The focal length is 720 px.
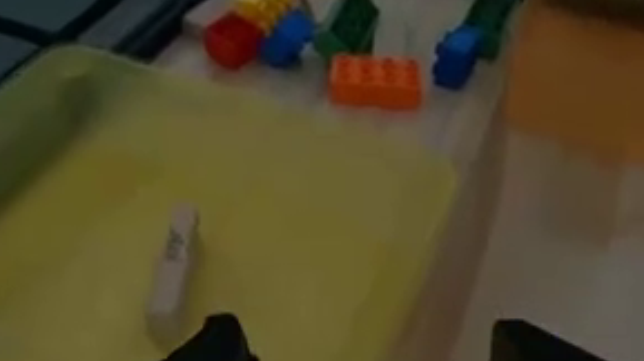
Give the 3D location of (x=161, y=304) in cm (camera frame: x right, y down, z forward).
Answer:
(-7.8, 6.0, 34.6)

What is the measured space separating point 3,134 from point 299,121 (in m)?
0.170

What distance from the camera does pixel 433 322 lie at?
1.248ft

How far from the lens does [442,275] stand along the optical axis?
40.5 cm

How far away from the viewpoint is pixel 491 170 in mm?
470

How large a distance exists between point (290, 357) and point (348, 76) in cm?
21.9

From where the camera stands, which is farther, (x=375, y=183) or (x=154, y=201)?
(x=154, y=201)

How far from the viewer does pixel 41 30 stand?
2.175 meters

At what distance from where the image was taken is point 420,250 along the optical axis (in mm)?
412

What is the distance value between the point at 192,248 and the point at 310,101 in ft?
0.574

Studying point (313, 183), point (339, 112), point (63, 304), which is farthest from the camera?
point (339, 112)

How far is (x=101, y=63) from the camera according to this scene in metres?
0.434

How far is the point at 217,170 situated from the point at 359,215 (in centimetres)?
9.5

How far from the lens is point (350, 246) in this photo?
16.40 inches

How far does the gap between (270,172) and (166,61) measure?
16.5 cm

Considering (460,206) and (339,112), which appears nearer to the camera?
(460,206)

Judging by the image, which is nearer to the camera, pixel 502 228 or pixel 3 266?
pixel 3 266

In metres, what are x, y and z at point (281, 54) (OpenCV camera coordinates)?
(-0.029, -0.091, 0.532)

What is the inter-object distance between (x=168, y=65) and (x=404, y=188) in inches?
9.22

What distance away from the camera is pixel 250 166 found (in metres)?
0.435

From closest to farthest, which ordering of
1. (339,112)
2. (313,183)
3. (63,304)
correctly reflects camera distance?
(63,304)
(313,183)
(339,112)

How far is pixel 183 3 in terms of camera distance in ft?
1.902

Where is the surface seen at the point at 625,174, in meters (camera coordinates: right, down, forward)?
(0.197, -0.003, 0.471)
